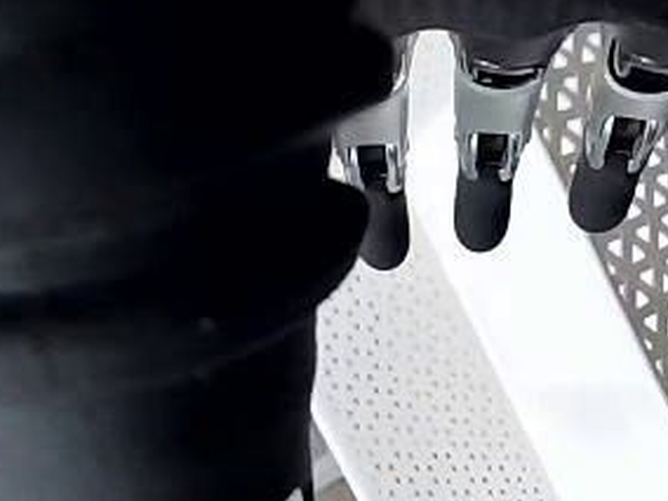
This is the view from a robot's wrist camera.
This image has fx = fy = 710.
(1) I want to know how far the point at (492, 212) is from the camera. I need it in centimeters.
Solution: Roughly 17.4cm
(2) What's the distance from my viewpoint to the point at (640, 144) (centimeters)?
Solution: Roughly 14.7cm
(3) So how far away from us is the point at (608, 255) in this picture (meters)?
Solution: Roughly 0.254m
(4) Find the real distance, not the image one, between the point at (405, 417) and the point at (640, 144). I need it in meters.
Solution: Roughly 0.340m
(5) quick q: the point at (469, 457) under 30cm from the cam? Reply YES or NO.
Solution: NO
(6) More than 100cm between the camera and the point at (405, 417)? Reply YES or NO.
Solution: NO
